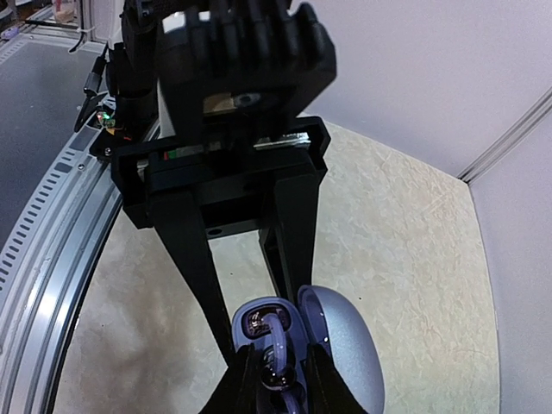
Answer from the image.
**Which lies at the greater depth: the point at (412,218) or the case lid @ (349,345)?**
the point at (412,218)

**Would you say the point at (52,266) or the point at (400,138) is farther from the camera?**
the point at (400,138)

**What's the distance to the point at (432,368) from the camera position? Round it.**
0.37 meters

